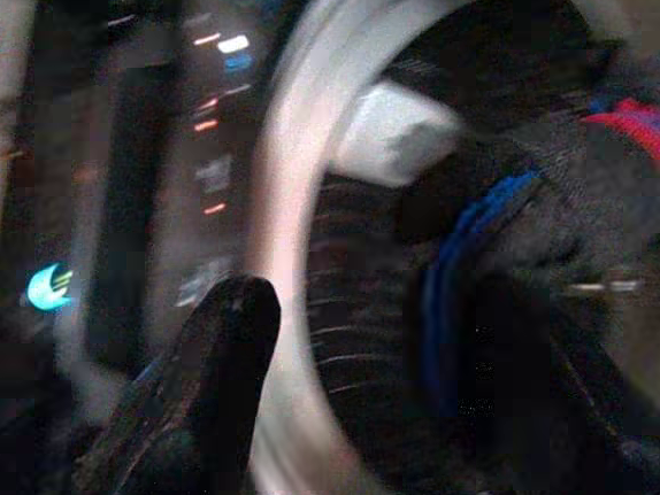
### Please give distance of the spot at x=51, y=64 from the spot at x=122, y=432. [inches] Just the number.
11.7

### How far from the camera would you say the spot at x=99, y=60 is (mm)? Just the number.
293

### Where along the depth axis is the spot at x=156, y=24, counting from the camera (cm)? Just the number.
30.3

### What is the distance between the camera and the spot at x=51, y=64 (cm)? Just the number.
28.2

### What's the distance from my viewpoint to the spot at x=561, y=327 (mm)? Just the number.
71

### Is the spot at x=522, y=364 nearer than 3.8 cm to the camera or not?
Nope.

